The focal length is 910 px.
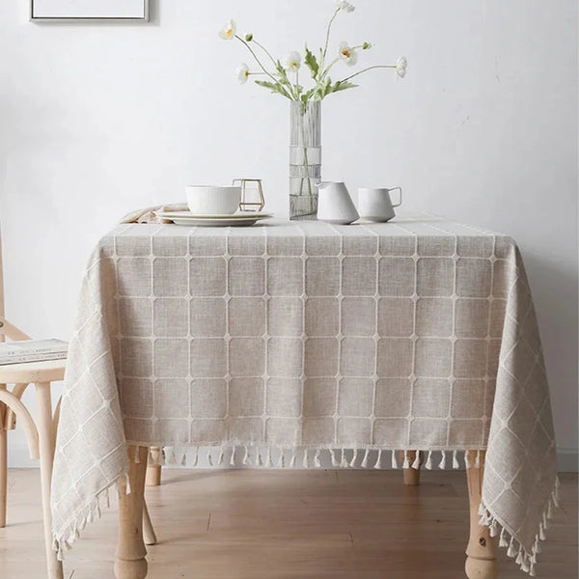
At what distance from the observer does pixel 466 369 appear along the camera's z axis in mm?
1628

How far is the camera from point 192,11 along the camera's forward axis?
101 inches

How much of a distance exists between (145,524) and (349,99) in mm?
1303

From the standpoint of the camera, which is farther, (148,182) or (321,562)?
(148,182)

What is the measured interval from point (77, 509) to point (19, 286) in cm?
123

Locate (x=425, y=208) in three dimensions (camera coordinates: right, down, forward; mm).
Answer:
(396, -235, 2645)

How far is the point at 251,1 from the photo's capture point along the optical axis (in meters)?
2.56

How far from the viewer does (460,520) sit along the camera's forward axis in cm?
231

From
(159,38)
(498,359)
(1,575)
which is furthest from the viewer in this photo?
(159,38)

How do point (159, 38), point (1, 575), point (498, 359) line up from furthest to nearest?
point (159, 38) > point (1, 575) > point (498, 359)

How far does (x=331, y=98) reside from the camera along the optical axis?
8.54 feet

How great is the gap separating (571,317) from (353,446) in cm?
131

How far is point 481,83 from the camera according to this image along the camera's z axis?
2.60 meters

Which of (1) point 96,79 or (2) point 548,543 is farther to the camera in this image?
(1) point 96,79

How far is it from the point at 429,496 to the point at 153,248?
1.26m

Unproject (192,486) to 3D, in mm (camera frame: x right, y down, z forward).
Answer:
(-273, 556, 2555)

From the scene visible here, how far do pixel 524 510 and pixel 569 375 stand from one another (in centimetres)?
121

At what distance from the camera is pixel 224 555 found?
208 centimetres

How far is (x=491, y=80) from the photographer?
8.55 feet

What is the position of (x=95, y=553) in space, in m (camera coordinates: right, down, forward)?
(-0.45, 0.61, 2.10)

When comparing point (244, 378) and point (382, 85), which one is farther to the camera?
point (382, 85)

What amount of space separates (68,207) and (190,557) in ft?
3.62

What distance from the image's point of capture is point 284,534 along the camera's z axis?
221 cm
